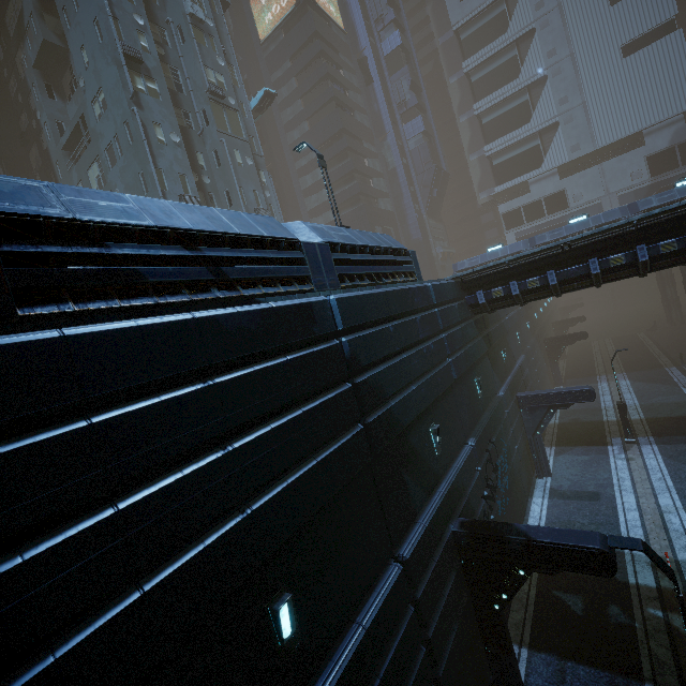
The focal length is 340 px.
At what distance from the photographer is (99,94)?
21.3 metres

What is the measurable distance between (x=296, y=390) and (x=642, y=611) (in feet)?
45.1

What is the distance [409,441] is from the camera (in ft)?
30.2

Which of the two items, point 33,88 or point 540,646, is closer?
point 540,646

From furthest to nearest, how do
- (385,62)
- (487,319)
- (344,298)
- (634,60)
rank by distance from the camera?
(385,62) → (634,60) → (487,319) → (344,298)

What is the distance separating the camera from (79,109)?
22672 mm

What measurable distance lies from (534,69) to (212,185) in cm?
4565

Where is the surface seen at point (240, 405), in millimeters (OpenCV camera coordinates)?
(-1496, 916, 5012)

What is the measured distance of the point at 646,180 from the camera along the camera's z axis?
131ft

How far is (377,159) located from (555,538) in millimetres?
50775

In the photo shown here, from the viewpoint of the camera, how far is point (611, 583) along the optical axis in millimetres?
12078

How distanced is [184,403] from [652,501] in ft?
66.8

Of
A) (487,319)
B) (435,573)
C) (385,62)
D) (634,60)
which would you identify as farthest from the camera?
(385,62)

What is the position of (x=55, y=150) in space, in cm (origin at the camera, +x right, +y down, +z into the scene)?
(-2167, -1449, 2583)

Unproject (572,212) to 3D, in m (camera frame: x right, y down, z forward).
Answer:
(29.89, -16.93, 44.59)

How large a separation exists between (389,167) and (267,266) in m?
49.2

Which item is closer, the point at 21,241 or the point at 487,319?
the point at 21,241

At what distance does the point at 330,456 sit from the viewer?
6316 millimetres

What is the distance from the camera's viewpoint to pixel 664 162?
129 feet

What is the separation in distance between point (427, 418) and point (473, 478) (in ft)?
11.5

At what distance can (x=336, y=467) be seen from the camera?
20.9ft

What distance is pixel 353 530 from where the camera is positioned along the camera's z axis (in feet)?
22.0

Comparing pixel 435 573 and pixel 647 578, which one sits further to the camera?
pixel 647 578
